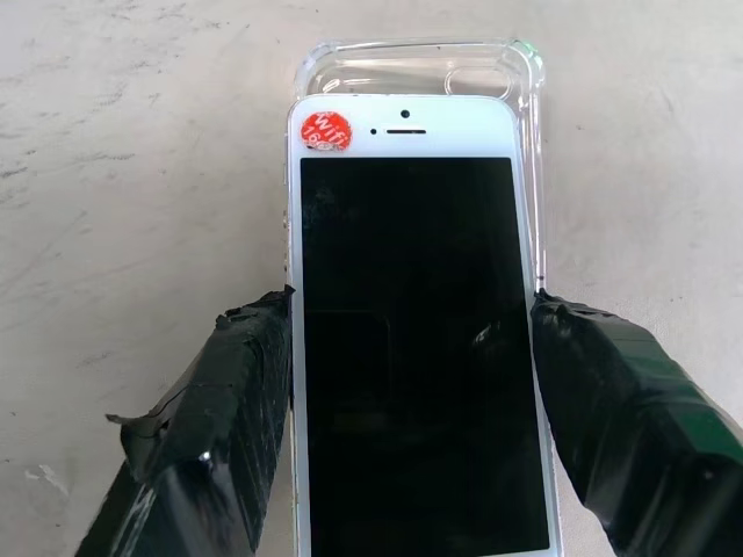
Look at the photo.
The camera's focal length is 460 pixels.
[request] Which side, left or right, should the arm veer to avoid clipping the case @ column 504, row 69?
[reply] Left.
[request] Sharing only one half of the picture, left or right, which half would mostly show the case @ column 504, row 69?
[reply] Right.
